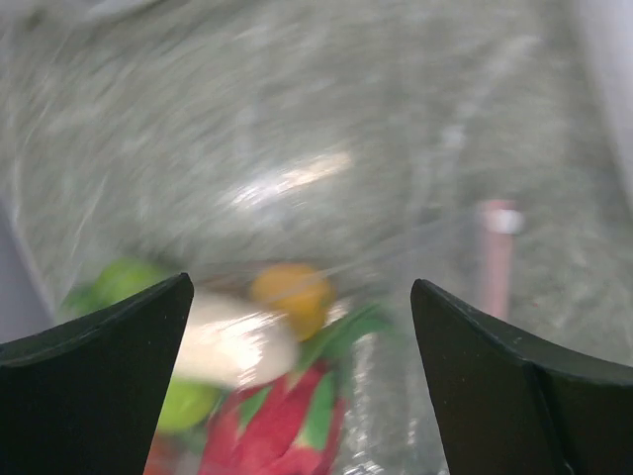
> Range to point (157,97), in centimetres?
32.7 centimetres.
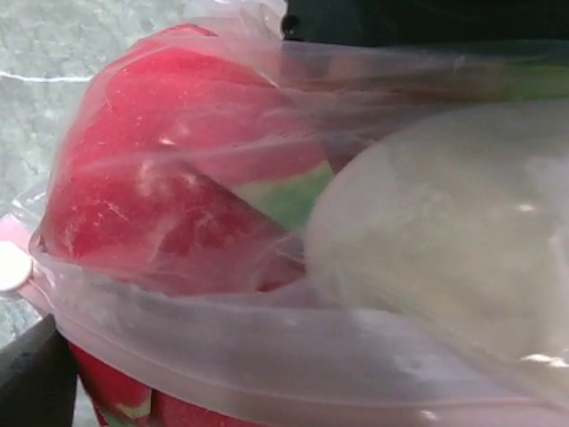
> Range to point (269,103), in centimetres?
11.3 centimetres.
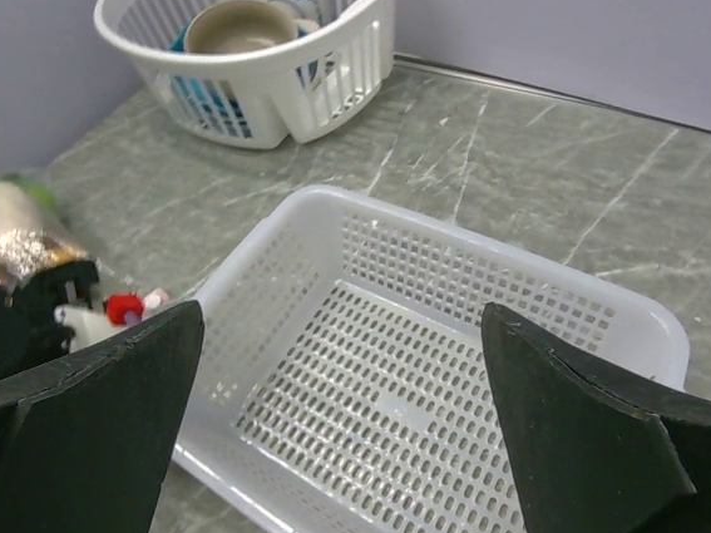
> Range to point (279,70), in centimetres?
55.0 centimetres.
